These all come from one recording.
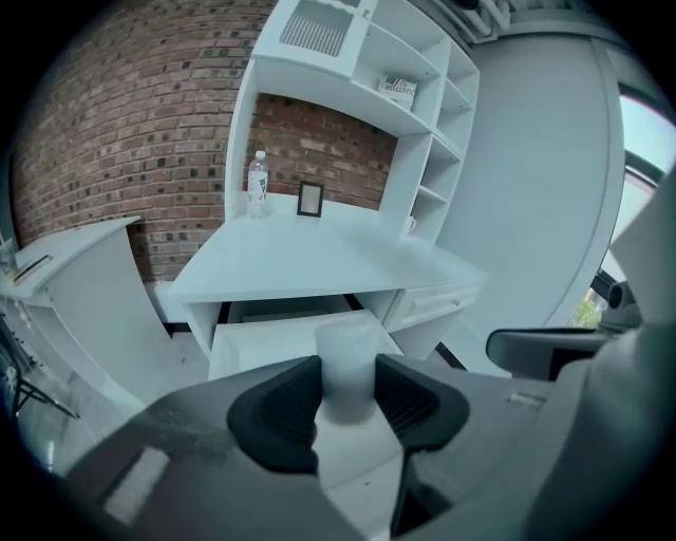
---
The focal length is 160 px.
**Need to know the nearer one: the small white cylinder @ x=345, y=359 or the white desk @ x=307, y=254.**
The small white cylinder

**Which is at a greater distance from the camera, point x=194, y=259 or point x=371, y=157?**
Point x=371, y=157

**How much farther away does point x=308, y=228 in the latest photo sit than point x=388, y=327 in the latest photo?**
About 13.8cm

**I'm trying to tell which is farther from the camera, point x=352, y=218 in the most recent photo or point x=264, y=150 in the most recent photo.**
Point x=352, y=218 in the most recent photo

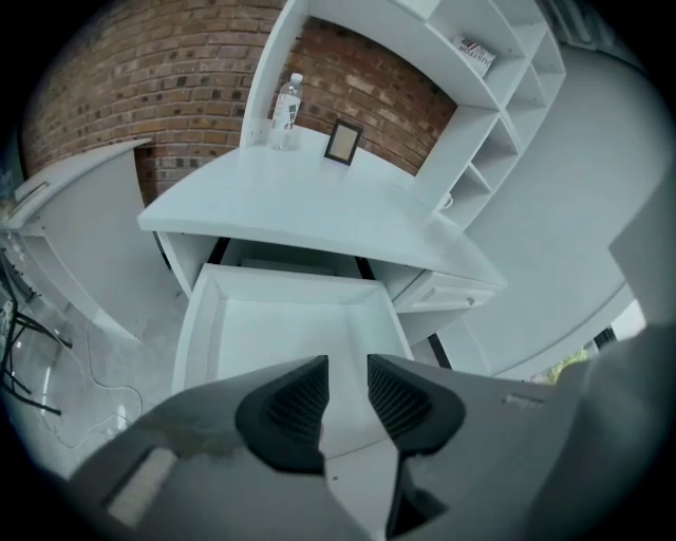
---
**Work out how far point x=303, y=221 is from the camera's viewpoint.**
About 17.2cm

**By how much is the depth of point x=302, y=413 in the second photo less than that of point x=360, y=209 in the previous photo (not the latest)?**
72.0cm

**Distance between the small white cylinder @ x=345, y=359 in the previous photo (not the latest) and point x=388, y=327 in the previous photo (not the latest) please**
About 30.8cm

